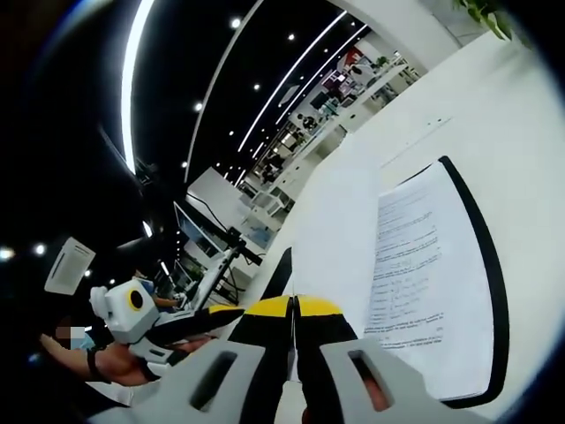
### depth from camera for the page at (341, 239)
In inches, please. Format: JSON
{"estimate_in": 13.0}

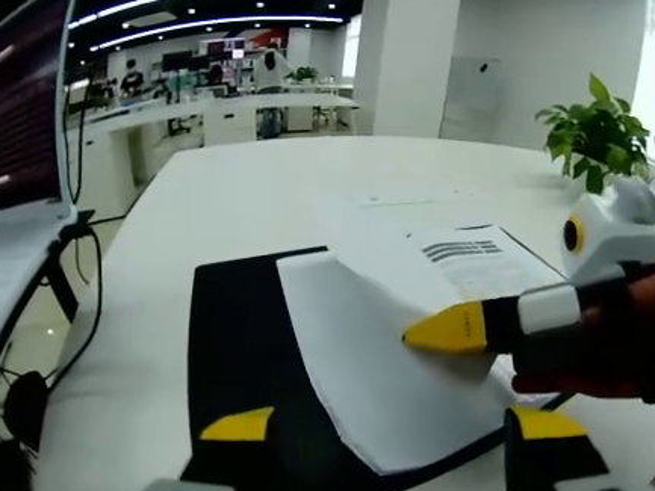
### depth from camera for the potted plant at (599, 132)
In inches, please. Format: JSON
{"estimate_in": 24.4}

